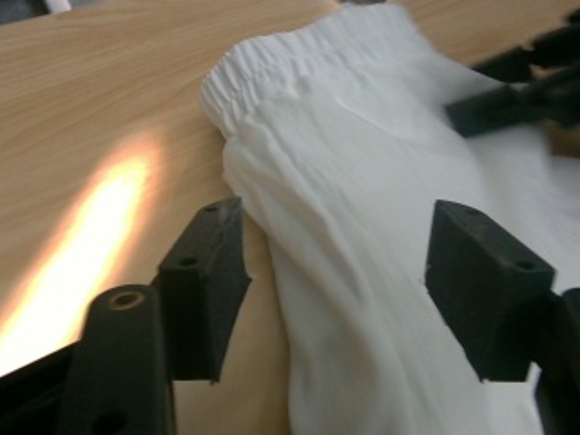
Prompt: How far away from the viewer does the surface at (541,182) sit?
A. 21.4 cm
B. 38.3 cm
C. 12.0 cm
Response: A

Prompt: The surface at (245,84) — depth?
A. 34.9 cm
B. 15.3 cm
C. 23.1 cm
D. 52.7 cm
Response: C

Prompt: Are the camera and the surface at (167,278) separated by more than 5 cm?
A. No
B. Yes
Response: B

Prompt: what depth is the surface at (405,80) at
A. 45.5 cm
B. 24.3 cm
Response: B

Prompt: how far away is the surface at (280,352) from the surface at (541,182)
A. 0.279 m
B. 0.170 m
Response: B

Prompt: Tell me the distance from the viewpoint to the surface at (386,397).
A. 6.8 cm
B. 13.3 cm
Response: B

